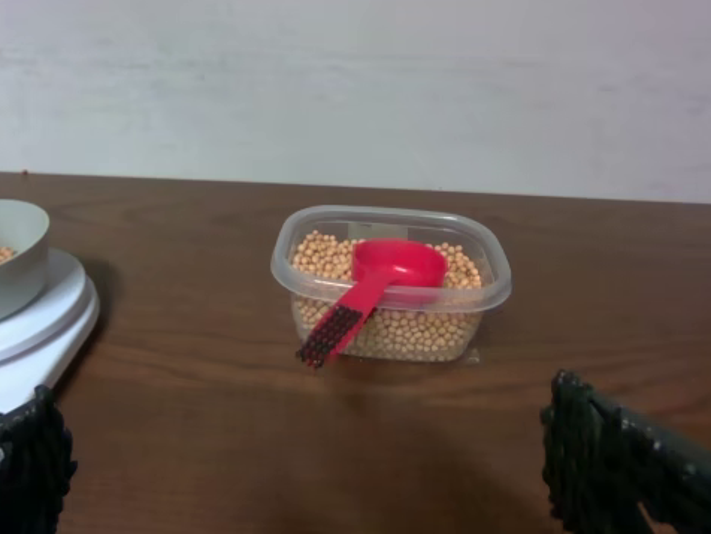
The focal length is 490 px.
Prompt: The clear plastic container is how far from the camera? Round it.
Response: Somewhere near 37 cm.

